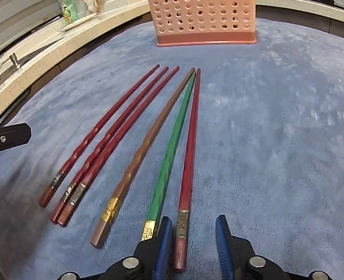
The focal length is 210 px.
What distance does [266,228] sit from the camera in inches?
4.46

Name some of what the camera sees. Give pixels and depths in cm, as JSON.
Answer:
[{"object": "green chopstick", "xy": [174, 144], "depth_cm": 17.7}, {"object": "brown chopstick", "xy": [143, 154], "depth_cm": 17.7}]

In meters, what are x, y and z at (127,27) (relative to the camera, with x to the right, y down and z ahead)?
(-0.165, -0.405, 0.658)

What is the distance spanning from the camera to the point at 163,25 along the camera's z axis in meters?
0.346

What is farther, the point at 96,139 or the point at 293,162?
the point at 96,139

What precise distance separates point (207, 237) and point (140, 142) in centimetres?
10.6

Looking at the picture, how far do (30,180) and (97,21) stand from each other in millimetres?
611

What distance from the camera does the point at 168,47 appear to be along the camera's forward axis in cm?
36.6

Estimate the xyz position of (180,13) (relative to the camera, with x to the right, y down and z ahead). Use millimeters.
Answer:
(9, -223, 317)

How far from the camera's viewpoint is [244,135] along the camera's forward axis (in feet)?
0.566

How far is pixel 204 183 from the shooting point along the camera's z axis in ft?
0.483

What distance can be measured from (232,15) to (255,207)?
1.033 feet

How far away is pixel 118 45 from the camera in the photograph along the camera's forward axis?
0.454m

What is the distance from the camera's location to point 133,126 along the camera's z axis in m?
0.211

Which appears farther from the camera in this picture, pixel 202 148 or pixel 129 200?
pixel 202 148

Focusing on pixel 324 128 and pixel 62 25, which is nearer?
pixel 324 128

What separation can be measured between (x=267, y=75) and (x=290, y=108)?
2.78 inches

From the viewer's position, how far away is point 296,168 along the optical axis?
0.138m
